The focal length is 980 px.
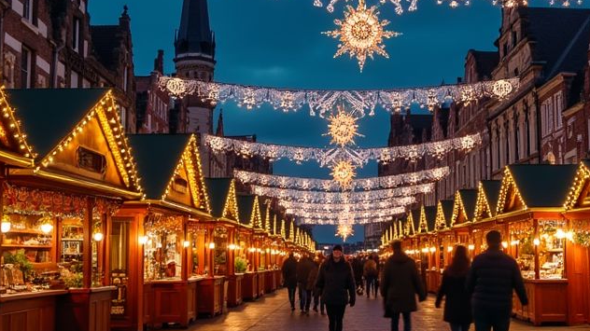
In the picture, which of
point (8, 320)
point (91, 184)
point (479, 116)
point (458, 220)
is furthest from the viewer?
point (479, 116)

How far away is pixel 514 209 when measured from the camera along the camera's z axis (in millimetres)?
25561

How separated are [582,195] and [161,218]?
946cm

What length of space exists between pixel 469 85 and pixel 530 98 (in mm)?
18238

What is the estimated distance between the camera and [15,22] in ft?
93.2

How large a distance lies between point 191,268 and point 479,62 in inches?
1434

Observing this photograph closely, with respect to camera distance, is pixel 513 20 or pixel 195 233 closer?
pixel 195 233

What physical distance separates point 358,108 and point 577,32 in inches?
870

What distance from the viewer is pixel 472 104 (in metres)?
64.7

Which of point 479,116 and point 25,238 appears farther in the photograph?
point 479,116

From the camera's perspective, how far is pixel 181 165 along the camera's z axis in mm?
22760

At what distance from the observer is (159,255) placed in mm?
24963

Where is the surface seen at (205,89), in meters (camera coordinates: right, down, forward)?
(-2.54, -2.17, 28.05)

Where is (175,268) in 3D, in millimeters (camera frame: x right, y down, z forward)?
(-2996, 2589, 25077)

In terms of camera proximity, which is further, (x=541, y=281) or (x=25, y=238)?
(x=541, y=281)

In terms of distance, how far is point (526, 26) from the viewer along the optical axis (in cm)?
4750

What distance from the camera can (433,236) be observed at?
152ft

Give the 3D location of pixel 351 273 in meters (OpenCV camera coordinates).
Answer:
(0.99, 1.88, 17.01)

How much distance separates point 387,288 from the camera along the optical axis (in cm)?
1618

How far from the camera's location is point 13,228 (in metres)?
18.7

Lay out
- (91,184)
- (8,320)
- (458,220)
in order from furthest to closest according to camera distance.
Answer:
(458,220), (91,184), (8,320)

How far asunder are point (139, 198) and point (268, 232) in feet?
92.4

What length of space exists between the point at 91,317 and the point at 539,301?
37.7 feet
